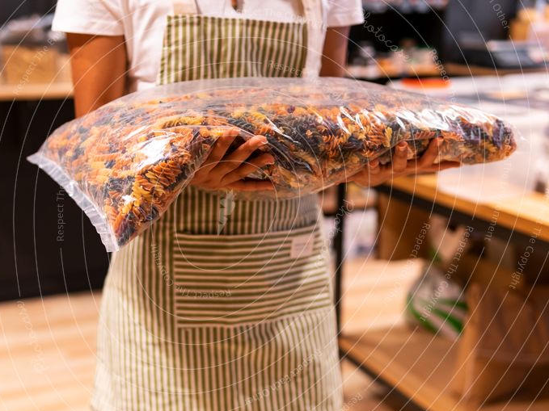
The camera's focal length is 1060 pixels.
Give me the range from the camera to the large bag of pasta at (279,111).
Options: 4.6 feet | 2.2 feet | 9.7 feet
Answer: 4.6 feet
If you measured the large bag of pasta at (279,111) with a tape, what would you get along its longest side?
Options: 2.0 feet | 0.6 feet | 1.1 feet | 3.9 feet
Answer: 2.0 feet
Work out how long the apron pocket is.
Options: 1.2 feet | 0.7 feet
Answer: 0.7 feet
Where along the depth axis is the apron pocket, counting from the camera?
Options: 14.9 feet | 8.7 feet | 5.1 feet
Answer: 5.1 feet
